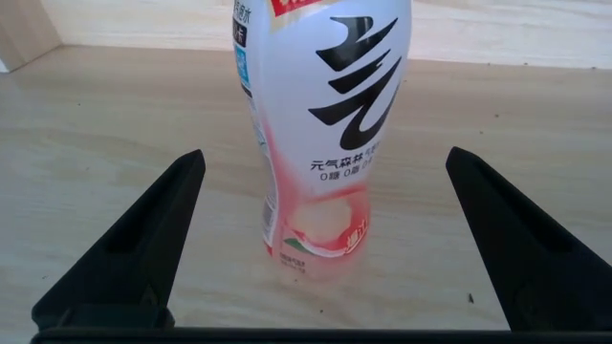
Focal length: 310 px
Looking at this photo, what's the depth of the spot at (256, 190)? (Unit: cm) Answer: 24.3 cm
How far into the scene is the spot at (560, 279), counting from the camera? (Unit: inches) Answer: 2.7 in
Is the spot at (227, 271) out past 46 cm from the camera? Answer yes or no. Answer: no
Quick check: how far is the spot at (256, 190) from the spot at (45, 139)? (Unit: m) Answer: 0.219 m
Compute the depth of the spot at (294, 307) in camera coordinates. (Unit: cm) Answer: 18.0 cm
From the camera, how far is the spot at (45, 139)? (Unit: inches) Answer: 11.5 in
